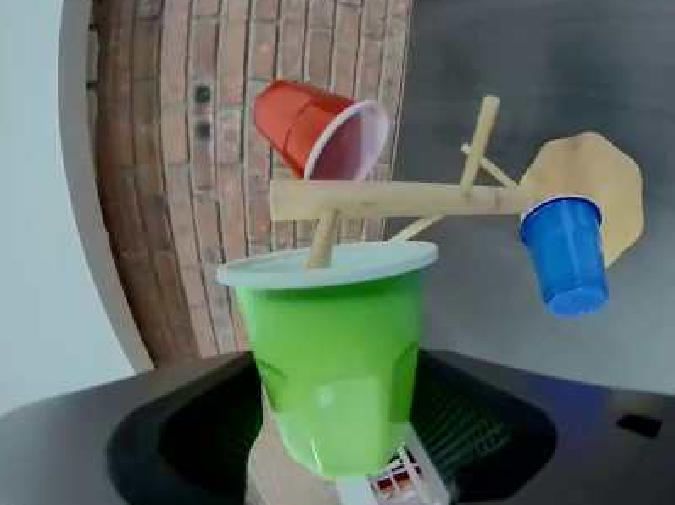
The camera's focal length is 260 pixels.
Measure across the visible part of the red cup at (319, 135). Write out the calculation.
Physical size ~ 9.2 cm
Edges: (253, 119), (381, 150)
Size in the image = sqrt((381 - 253)**2 + (150 - 119)**2) = 132 px
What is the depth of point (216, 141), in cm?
49.8
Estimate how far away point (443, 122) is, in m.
0.45
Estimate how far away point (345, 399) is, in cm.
6.7
